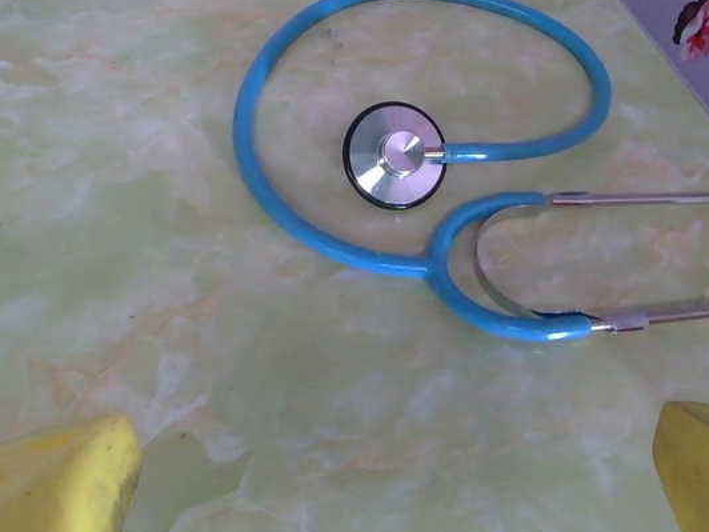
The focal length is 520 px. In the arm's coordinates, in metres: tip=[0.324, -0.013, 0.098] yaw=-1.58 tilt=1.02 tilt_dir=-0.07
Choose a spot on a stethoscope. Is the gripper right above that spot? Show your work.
Stethoscope: pixel (396, 156)
Where the gripper would land: (371, 494)
Error right in the image ≈ 0.010 m
Error up in the image ≈ 0.121 m
Image right, in the arm's axes = (cos(yaw), sin(yaw)) = (cos(-1.58), sin(-1.58)) = (-0.009, -1.000)
Image up, in the arm's axes = (-sin(yaw), cos(yaw)) = (1.000, -0.009)
Move = error right * image right + error up * image up = 0.010 * (-0.009, -1.000) + 0.121 * (1.000, -0.009) = (0.121, -0.011) m
Goal = tip + move = (0.324, -0.013) + (0.121, -0.011) = (0.445, -0.024) m
Distance to move = sqrt(0.121^2 + (-0.011)^2) = 0.121 m
Lined up (within 0.02 m)? 0.121 >= 0.02, so no
